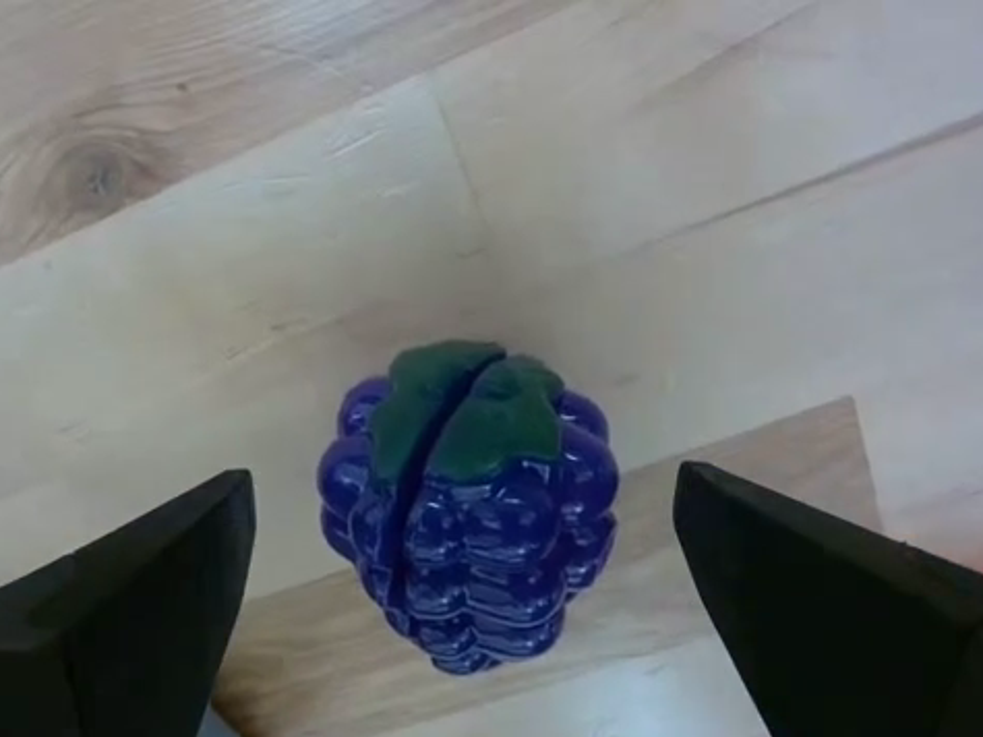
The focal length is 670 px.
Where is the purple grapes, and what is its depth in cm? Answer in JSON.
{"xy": [468, 504], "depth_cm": 9.6}
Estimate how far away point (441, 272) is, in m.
0.129
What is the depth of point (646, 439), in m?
0.138
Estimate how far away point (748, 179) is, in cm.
12.2
